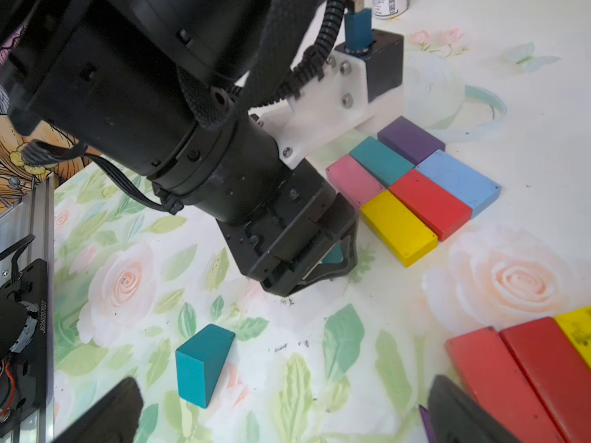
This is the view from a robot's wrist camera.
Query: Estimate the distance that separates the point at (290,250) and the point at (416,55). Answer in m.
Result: 0.326 m
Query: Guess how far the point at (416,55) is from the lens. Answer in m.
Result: 0.370 m
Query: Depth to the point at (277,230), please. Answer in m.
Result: 0.163 m
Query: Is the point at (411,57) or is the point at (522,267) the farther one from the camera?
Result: The point at (411,57)
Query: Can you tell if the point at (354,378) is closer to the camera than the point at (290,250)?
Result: No
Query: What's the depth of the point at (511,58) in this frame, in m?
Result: 0.318 m
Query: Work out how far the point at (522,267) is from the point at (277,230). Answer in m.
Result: 0.179 m
